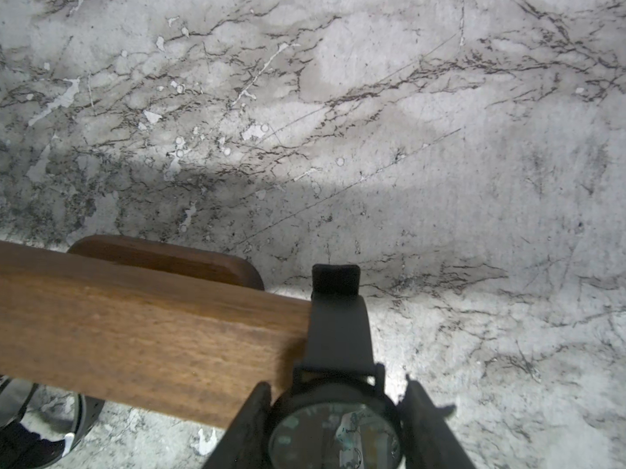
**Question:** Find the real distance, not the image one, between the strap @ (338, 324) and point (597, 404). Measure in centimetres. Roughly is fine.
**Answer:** 18cm

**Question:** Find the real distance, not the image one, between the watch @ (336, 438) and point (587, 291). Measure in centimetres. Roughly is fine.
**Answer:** 17cm

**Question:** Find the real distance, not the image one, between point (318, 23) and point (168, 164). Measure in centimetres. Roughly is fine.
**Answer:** 13cm

